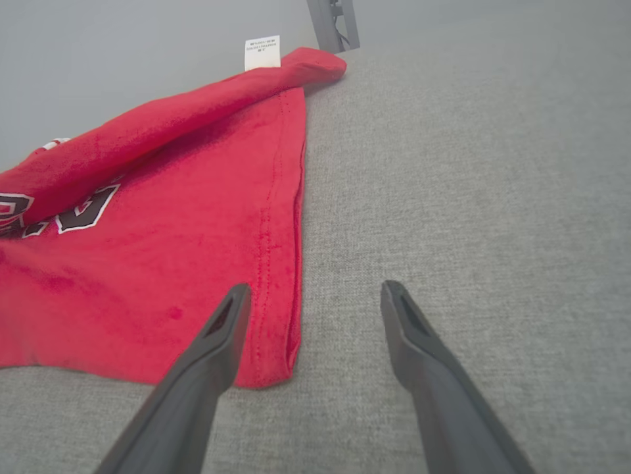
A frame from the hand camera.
**What depth does the camera see the spot at 147,376 at?**
120 millimeters

**Distance between the spot at 241,299 and the spot at 388,332 please**
42 millimeters

**Let me check the distance from the spot at 292,318 to the spot at 147,376.**
59 millimeters

**Give the range difference of the spot at 459,157 relative to the spot at 241,299.**
56 millimeters

**how far apart the spot at 459,157 and the spot at 198,245**
130 millimeters

